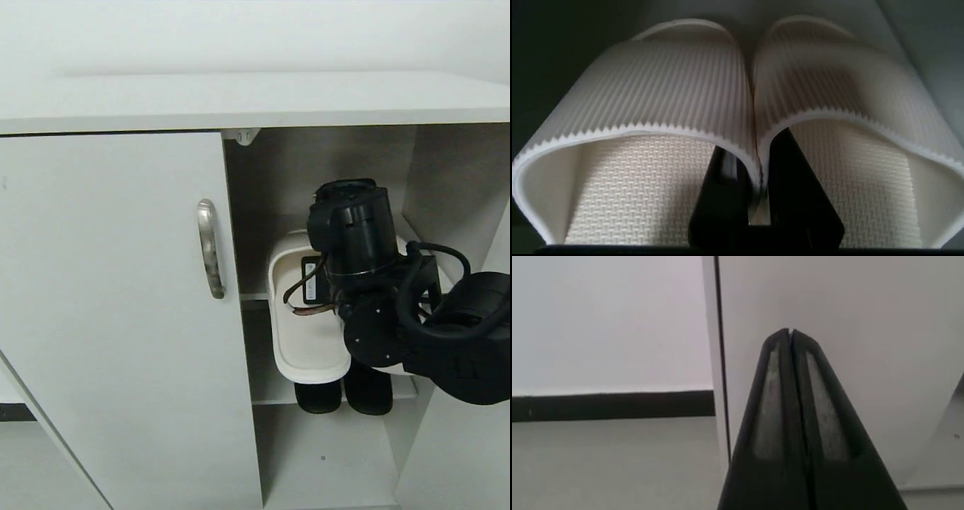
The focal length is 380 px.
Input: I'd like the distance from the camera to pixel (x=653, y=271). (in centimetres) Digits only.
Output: 53.5
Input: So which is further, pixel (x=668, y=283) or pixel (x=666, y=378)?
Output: pixel (x=666, y=378)
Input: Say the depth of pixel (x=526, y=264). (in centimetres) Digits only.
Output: 52.8
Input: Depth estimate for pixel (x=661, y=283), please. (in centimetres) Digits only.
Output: 54.8
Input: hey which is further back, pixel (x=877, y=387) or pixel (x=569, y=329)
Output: pixel (x=569, y=329)
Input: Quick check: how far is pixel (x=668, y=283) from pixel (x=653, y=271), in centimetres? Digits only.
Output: 2.7
